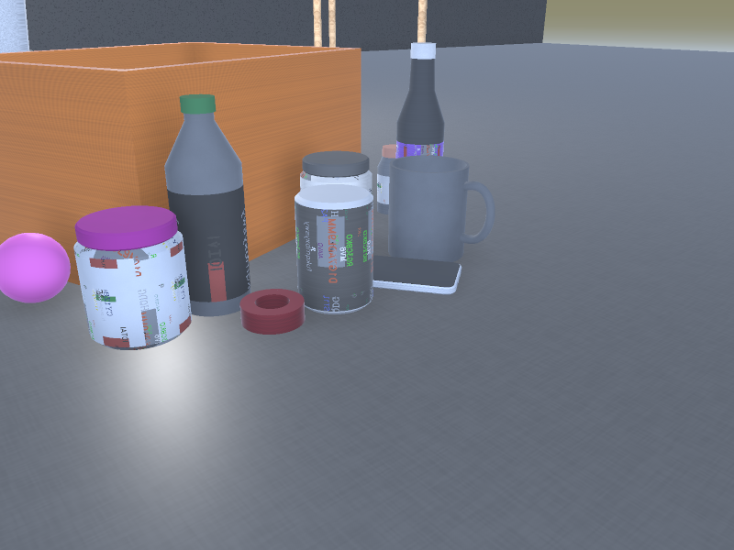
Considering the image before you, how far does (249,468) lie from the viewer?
0.409 metres

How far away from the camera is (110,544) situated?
0.351 metres

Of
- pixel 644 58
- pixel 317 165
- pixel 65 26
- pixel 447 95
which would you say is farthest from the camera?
pixel 644 58

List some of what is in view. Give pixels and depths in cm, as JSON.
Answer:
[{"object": "ball", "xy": [32, 268], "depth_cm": 59.9}, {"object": "can", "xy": [335, 247], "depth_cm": 58.5}]

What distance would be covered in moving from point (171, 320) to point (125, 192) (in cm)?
13.4

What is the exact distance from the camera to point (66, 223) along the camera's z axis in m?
0.652

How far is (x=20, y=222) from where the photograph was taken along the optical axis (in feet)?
2.270

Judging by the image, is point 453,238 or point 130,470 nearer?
point 130,470

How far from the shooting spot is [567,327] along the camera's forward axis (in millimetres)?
592

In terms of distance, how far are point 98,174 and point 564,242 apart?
0.540 metres

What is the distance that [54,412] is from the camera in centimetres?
46.5

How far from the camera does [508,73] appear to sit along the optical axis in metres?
2.884

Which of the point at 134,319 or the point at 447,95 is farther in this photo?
the point at 447,95

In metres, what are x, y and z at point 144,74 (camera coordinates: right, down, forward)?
(-0.194, -0.175, 0.563)

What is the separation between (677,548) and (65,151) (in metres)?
0.591

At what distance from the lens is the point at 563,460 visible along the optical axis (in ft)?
1.370

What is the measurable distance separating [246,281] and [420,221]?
0.686 feet

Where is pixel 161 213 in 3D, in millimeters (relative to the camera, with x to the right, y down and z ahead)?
(-177, -54, 559)
